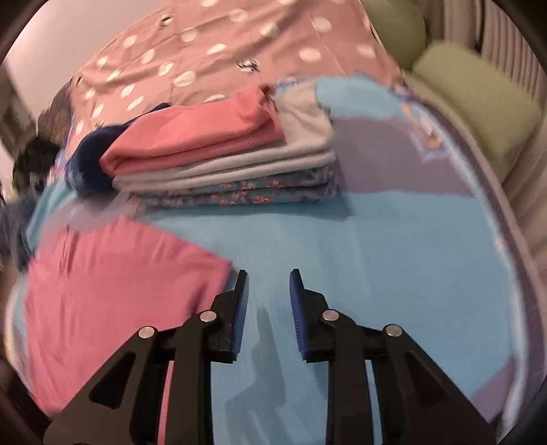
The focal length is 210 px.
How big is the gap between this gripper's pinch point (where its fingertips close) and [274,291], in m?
0.017

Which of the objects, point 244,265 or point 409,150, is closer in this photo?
point 244,265

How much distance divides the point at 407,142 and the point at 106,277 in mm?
404

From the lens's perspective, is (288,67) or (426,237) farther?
(288,67)

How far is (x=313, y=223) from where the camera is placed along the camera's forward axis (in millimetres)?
170

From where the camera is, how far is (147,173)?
0.571ft

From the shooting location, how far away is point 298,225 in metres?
0.169

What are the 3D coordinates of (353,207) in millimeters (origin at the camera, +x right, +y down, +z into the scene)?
(73, -14, 178)

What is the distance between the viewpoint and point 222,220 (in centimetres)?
17.9

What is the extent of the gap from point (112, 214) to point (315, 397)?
28.6 centimetres

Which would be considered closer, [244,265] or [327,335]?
[327,335]

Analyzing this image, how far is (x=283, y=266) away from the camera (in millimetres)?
151

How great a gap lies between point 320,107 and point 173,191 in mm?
154

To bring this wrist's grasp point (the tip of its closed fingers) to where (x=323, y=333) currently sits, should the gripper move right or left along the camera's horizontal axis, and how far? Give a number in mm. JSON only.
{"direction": "right", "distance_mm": 19}

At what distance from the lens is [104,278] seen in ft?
0.522

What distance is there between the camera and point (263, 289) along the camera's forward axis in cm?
14.4

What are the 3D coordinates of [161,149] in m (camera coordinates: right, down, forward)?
(-0.099, -0.066, 0.163)

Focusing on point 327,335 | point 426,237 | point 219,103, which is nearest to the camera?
point 327,335

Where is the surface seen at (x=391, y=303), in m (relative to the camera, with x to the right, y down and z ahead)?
(0.090, 0.060, 0.131)

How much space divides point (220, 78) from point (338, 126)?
1.478 ft

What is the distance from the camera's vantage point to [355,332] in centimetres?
6.6

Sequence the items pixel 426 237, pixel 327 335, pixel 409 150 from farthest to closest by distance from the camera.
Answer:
pixel 409 150 → pixel 426 237 → pixel 327 335

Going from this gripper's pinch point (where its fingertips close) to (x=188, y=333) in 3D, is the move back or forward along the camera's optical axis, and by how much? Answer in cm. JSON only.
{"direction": "back", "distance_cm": 6.3}

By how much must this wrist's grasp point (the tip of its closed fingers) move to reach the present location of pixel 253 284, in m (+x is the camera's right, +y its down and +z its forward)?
(-0.013, 0.007, 0.017)

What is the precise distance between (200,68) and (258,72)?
194 millimetres

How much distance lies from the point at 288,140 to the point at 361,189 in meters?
0.088

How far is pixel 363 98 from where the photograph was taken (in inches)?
12.44
